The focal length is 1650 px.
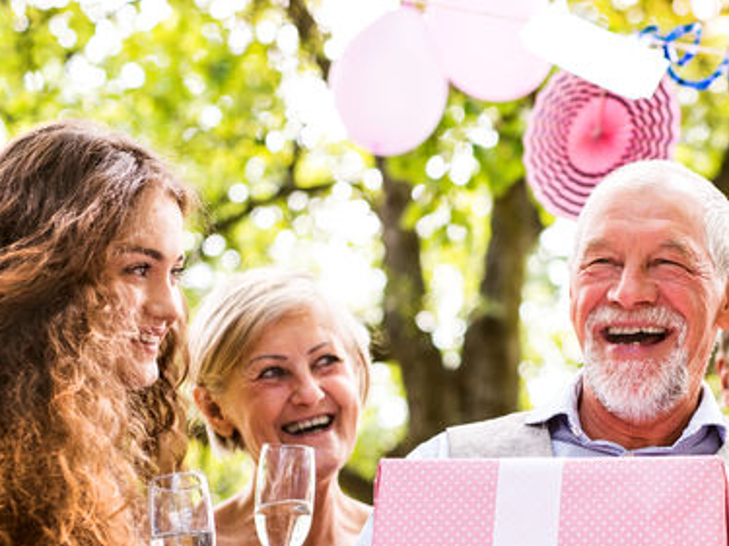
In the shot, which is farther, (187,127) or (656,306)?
(187,127)

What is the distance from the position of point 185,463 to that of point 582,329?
96 centimetres

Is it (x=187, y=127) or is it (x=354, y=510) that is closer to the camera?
(x=354, y=510)

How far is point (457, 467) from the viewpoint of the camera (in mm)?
2832

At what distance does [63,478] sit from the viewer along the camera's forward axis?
9.85 feet

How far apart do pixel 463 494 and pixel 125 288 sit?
0.91 m

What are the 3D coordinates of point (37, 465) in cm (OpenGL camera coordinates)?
(-58, -34, -299)

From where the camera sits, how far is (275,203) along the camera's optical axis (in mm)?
11922

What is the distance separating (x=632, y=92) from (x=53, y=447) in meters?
2.22

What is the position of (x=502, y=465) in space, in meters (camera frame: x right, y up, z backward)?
(0.23, -0.33, -2.80)

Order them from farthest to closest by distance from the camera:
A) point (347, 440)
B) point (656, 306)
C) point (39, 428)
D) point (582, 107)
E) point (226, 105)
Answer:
1. point (226, 105)
2. point (582, 107)
3. point (347, 440)
4. point (656, 306)
5. point (39, 428)

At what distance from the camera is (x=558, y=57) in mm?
4566

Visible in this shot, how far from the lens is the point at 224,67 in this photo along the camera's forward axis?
10.5 m

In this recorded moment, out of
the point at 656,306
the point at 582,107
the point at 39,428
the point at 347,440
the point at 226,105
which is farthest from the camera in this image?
the point at 226,105

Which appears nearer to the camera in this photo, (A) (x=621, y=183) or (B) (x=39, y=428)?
(B) (x=39, y=428)

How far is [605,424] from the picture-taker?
368 centimetres

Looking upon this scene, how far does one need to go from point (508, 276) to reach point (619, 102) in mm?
4748

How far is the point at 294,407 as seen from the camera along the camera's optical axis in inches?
167

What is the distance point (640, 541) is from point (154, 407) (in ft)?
4.58

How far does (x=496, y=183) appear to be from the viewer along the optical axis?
9.56 meters

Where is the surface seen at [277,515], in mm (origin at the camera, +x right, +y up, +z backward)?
(-170, -472, -3220)

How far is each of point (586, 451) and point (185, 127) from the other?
7.84m

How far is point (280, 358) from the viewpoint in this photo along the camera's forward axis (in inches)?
168
